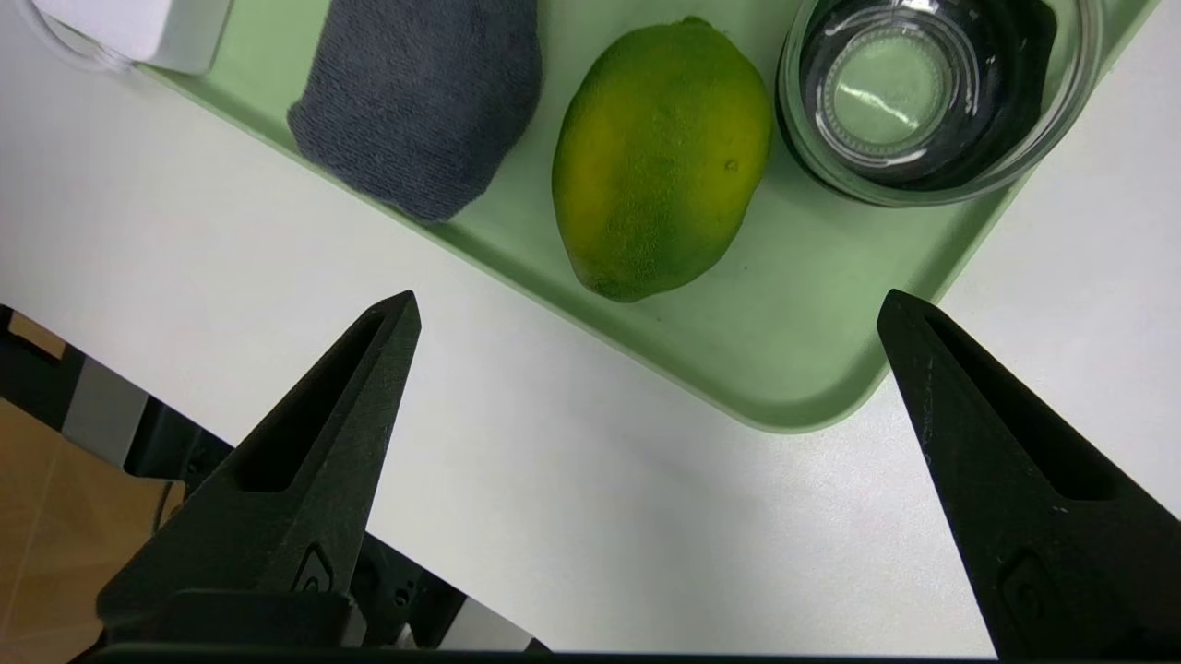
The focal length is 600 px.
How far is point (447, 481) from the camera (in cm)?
26.3
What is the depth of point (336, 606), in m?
0.063
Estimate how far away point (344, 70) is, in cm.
18.4
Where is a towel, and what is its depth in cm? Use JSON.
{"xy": [420, 91], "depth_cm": 18.3}
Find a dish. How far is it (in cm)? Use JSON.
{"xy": [932, 91], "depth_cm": 19.8}
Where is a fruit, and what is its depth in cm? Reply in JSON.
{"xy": [660, 157], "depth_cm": 16.0}
